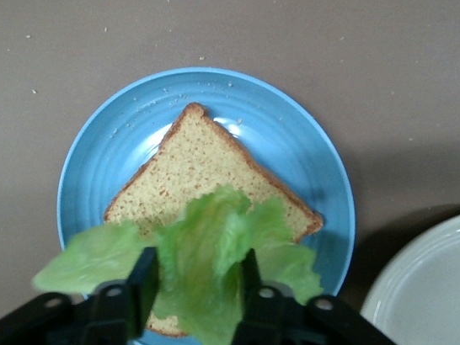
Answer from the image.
TCP correction for the plate at [120, 136] = 0.06 m left; 0.06 m up
TCP correction for the lettuce at [203, 247] = 0.00 m right; 0.02 m up
TCP correction for the bread = 0.00 m left; 0.05 m up
axial distance tip to the plate at [120, 136] = 0.08 m
depth reading for the lettuce at [203, 247] = 0.14 m
